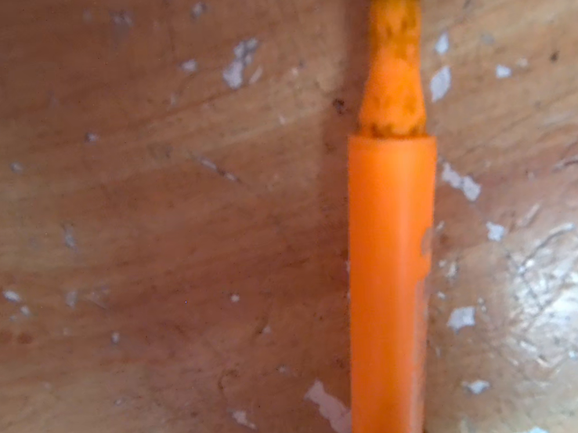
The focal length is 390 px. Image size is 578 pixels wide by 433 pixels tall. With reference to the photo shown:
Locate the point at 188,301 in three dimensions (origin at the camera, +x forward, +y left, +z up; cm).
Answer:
(9.3, 2.1, -1.8)

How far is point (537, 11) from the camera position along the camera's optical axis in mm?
60

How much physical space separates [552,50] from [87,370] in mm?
120

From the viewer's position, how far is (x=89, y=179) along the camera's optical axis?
91mm

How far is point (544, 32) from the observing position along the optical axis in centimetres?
6.1

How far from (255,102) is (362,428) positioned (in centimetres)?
6.4

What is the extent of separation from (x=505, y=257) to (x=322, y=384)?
49mm

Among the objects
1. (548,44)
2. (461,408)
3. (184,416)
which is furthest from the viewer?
(184,416)

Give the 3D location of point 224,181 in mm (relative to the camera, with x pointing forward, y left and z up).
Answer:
(83, 12, 6)

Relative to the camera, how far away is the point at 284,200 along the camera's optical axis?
3.19 inches

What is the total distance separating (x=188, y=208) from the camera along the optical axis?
0.09 meters

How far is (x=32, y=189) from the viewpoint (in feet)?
0.31

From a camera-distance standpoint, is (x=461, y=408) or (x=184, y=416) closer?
(x=461, y=408)

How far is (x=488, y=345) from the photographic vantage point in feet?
0.25

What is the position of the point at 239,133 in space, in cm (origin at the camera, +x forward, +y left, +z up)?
(8.0, 0.8, 1.5)

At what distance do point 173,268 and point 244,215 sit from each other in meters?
0.02

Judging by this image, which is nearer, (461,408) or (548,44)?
(548,44)

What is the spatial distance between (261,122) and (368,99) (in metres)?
0.02

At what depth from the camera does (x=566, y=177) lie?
2.54 inches

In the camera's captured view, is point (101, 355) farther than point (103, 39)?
Yes

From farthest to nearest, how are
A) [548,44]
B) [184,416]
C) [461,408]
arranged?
[184,416] → [461,408] → [548,44]

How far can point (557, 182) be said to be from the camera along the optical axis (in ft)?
0.21

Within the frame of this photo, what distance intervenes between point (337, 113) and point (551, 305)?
5.7cm
